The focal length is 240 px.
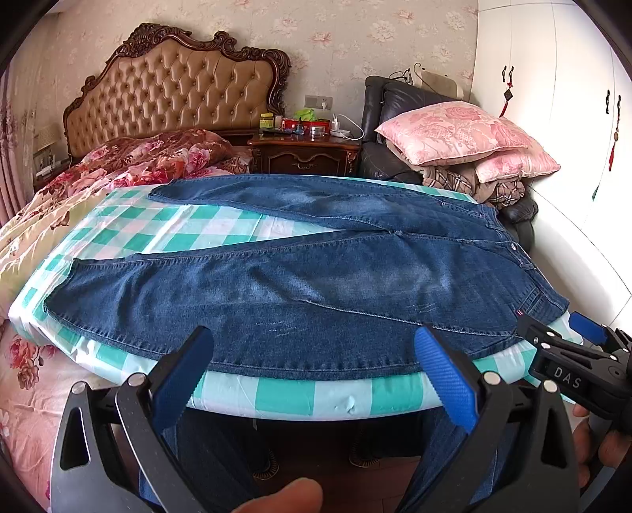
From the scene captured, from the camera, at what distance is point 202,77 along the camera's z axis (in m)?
1.16

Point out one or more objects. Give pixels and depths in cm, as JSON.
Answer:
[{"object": "dark nightstand", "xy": [304, 154], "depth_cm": 117.4}, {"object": "tufted headboard", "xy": [177, 91], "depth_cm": 119.9}, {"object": "green-and-white checked cloth", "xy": [292, 395], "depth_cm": 17.1}]

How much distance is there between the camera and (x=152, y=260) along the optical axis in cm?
26.9

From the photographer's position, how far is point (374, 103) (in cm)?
115.8

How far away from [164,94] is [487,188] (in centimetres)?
204.2

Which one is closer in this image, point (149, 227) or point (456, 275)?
point (456, 275)

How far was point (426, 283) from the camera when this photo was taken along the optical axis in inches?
11.05

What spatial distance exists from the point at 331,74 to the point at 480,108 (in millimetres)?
976

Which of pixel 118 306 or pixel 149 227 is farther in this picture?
pixel 149 227

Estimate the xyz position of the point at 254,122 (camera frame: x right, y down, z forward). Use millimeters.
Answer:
(-393, -887, 1384)

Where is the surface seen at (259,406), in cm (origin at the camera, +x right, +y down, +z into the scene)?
(-4.4, 11.8, 16.4)

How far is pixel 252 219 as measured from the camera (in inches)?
14.51

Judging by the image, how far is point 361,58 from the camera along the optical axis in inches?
45.79

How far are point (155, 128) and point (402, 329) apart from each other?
6.630ft

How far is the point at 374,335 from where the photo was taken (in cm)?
21.2

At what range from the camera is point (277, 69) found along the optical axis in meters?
1.17

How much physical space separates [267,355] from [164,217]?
0.33m

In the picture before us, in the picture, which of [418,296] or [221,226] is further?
[221,226]
